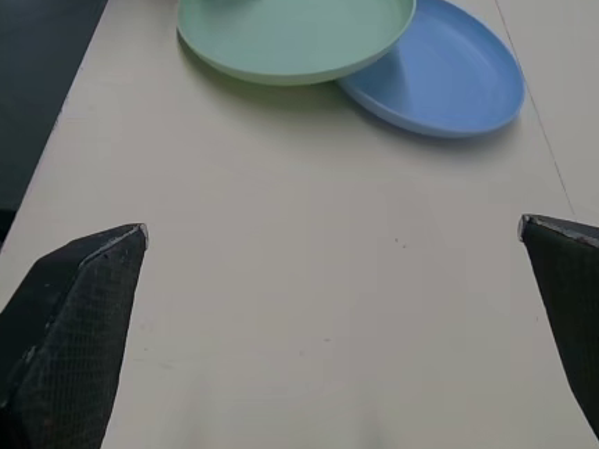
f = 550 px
Looking through the camera, the point at (165,315) is about 0.294 meters away.
The depth at the point at (149,126) is 0.368 meters.
The distance between the lens and the point at (502,58) is 0.481 meters.
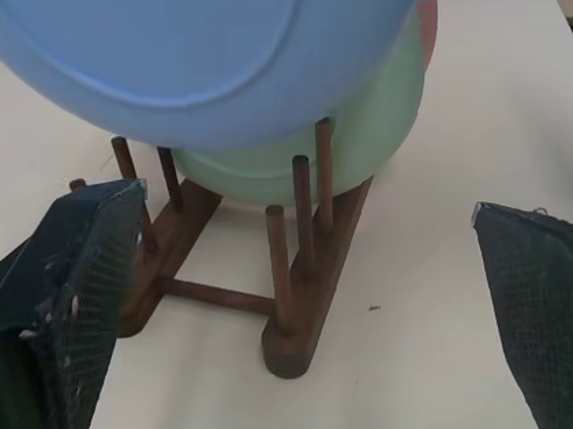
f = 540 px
Looking through the camera, the point at (291,391) is about 0.258 meters away.
The depth at the point at (41,237) is 0.071 meters.
The distance between the lens and the point at (161,101) is 0.167 meters.
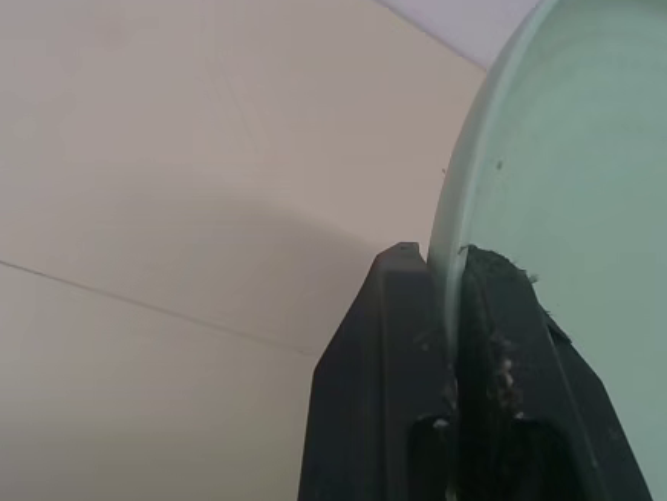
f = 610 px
Looking through the camera, the point at (164,296) is about 0.270 meters away.
The depth at the point at (322,20) is 0.392 meters.
The distance between the lens and the point at (169,23) is 0.330 meters.
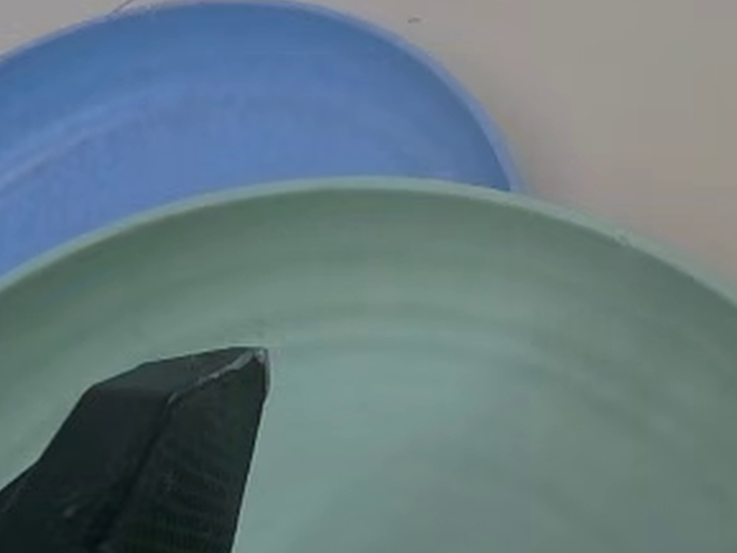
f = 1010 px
Looking through the camera, the point at (391,253) is about 0.166 meters away.
The depth at the point at (618,378) is 0.153 meters.
The distance between the lens and the point at (720,431) is 0.144 meters.
